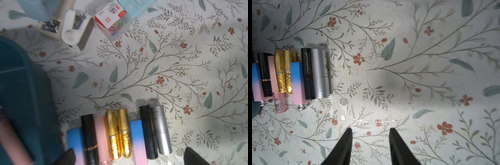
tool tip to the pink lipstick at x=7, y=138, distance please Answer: 18.6 centimetres
